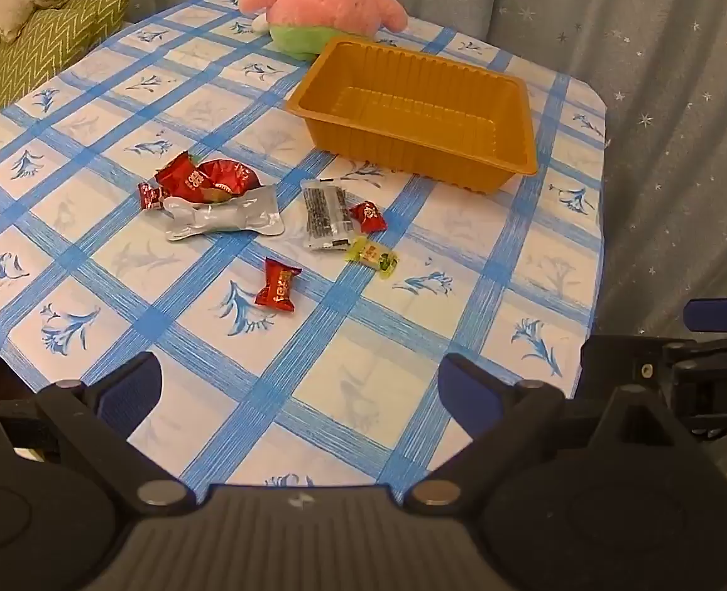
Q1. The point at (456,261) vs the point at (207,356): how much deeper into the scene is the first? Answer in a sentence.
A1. The distance from the camera to the point at (456,261) exceeds that to the point at (207,356) by 9.7cm.

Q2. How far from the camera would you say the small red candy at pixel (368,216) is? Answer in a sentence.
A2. The z-distance from the camera to the small red candy at pixel (368,216) is 45.7cm.

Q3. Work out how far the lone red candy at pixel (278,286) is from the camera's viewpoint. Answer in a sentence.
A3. The photo places the lone red candy at pixel (278,286) at a depth of 39.4cm.

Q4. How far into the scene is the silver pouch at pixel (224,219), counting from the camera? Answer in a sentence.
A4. The camera sees the silver pouch at pixel (224,219) at a depth of 42.7cm.

